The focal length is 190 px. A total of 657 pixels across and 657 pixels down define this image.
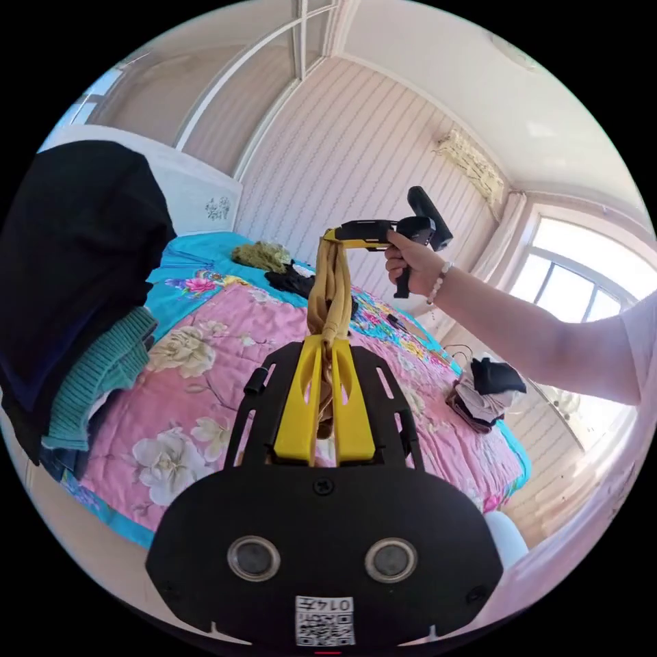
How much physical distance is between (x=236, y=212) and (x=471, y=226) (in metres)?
2.876

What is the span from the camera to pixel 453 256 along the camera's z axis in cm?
212.0

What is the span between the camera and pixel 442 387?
0.964 m

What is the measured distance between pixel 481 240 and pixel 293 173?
8.351ft

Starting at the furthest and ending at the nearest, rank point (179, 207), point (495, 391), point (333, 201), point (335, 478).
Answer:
point (333, 201) → point (179, 207) → point (495, 391) → point (335, 478)

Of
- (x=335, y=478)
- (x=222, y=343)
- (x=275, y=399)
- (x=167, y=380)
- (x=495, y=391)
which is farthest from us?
(x=495, y=391)

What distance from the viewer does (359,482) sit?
47mm

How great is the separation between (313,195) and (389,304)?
149.7 centimetres

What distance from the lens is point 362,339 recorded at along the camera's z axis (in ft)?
3.216

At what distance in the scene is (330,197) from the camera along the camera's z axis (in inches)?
67.49

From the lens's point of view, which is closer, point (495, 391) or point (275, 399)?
point (275, 399)

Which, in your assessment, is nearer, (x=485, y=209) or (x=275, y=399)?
(x=275, y=399)

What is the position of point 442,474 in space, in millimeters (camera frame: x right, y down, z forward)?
(337, 421, 436)

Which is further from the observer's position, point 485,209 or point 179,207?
point 485,209

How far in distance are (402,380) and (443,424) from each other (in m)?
0.267

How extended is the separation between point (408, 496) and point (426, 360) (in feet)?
4.605

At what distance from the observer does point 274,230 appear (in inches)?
72.61

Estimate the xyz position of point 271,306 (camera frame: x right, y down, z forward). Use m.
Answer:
(-0.253, -0.121, 0.786)

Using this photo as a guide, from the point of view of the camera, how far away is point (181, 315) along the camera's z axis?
0.493 meters

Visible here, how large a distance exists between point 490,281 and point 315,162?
2.487 metres

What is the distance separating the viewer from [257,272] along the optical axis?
111.2 cm

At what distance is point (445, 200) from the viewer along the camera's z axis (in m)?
1.745

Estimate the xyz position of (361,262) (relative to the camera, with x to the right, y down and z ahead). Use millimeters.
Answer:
(340, -841, 2113)
